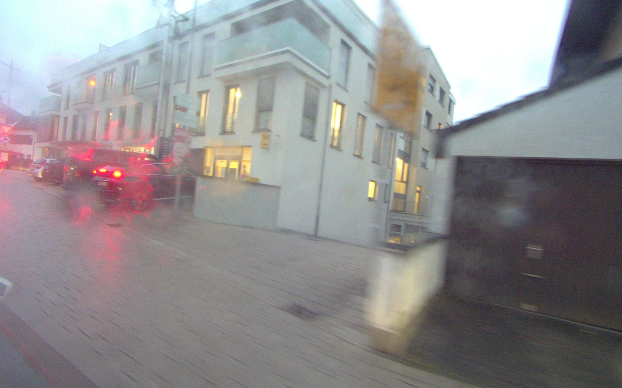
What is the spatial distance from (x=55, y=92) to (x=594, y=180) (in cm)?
4577

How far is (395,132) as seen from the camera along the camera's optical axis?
15.2ft

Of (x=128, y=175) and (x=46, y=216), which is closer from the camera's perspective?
(x=46, y=216)

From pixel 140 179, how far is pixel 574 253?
443 inches

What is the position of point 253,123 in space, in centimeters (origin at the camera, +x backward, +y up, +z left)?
(-1526, 366, 282)

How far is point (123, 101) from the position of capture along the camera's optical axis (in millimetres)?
23776

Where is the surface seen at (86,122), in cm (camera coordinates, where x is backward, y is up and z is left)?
(-2774, 671, 1958)

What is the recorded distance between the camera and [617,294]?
173 inches

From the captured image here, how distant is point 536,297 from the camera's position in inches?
189

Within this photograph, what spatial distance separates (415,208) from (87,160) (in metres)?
22.4

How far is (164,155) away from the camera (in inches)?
737

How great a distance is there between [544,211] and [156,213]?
10491 mm

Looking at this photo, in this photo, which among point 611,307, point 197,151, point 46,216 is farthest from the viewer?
point 197,151

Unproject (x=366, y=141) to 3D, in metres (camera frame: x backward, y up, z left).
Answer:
(-19.85, 3.68, -3.35)

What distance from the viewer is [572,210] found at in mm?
4683

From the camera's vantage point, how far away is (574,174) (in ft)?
15.4

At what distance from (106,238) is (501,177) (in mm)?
7732

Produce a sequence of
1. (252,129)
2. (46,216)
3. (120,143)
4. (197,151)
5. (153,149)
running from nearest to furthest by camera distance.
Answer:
1. (46,216)
2. (252,129)
3. (197,151)
4. (153,149)
5. (120,143)

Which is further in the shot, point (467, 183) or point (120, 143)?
point (120, 143)

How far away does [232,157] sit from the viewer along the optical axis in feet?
53.2

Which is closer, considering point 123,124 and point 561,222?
point 561,222

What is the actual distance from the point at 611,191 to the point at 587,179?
1.05ft

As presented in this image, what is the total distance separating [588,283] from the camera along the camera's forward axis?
4572 millimetres
